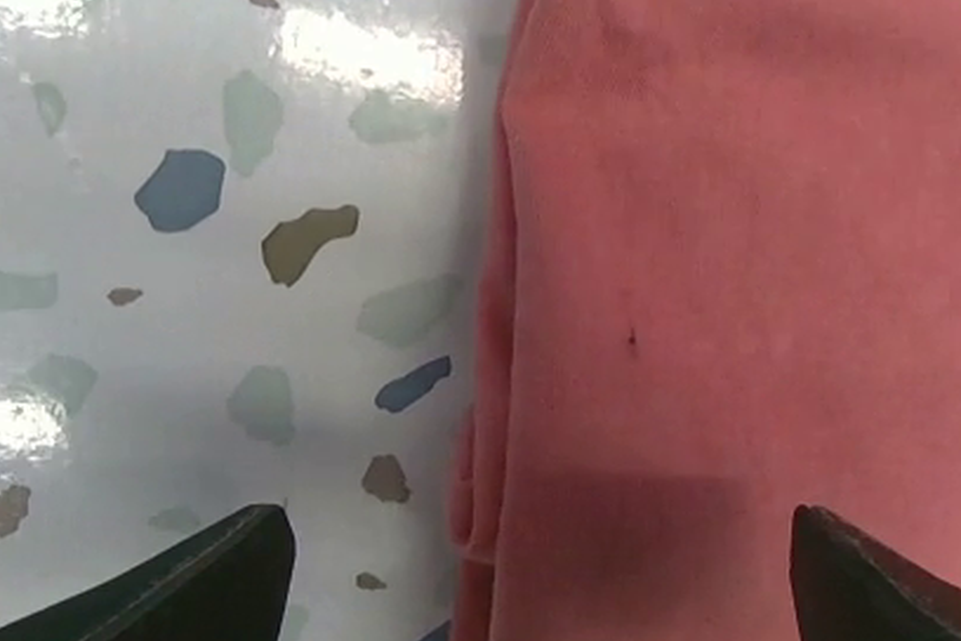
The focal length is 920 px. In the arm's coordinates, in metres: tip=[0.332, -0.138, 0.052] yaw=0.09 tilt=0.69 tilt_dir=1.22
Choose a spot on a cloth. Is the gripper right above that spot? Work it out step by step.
Cloth: at (898, 222)
Spot straight below the gripper: (532, 518)
Gap right in the picture ~ 0.076 m
Gap up in the picture ~ 0.046 m
Picture right, in the arm's axes = (cos(yaw), sin(yaw)) = (cos(0.09), sin(0.09)) = (0.996, 0.090)
Picture up, in the arm's axes = (-sin(yaw), cos(yaw)) = (-0.090, 0.996)
Move = gap right * picture right + gap up * picture up = 0.076 * (0.996, 0.090) + 0.046 * (-0.090, 0.996) = (0.072, 0.053) m
New position = tip + move = (0.332, -0.138) + (0.072, 0.053) = (0.404, -0.085) m
Distance to move = sqrt(0.072**2 + 0.053**2) = 0.089 m
Lined up (within 0.02 m)? 0.089 >= 0.02, so no
